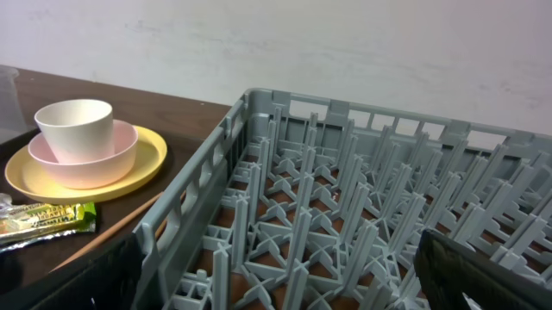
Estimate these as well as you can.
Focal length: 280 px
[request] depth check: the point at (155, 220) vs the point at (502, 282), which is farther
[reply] point at (155, 220)
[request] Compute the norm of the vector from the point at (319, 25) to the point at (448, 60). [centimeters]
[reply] 24.2
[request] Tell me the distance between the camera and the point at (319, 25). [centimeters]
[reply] 51.4
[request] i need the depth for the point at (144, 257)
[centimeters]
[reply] 19.0
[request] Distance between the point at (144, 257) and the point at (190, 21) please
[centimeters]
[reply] 50.2
